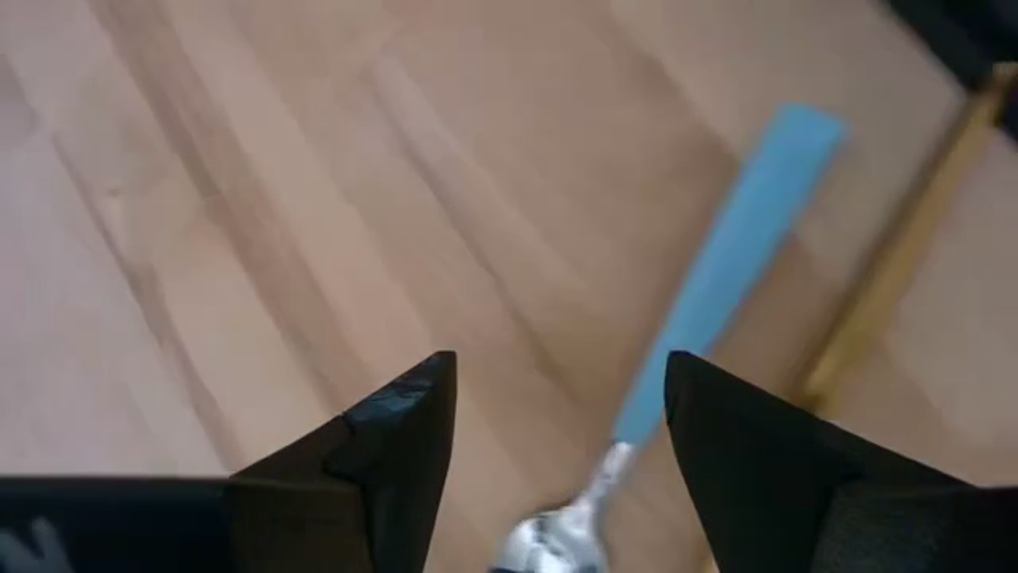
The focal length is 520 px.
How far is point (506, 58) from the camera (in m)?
0.14
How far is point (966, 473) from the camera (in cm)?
11.1
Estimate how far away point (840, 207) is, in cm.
11.8
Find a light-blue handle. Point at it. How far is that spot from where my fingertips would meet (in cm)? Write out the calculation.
Where the fingertips would meet: pixel (560, 383), depth ≈ 11.0 cm
Light-blue handle: pixel (792, 153), depth ≈ 11.5 cm
Ahead = object depth - fingertip depth = 11.5 - 11.0 = 0.5 cm
Right of the fingertips ≈ 5.3 cm
Down from the fingertips ≈ -5.0 cm
Distance = √(ahead² + right² + down²) = √(0.5² + 5.3² + (-5.0)²) = 7.3 cm
